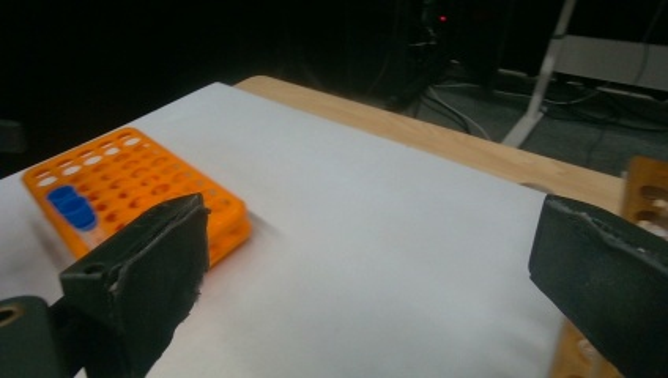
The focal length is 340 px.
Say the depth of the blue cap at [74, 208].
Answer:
It's about 208mm away.
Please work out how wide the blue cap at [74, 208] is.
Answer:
Approximately 21mm.
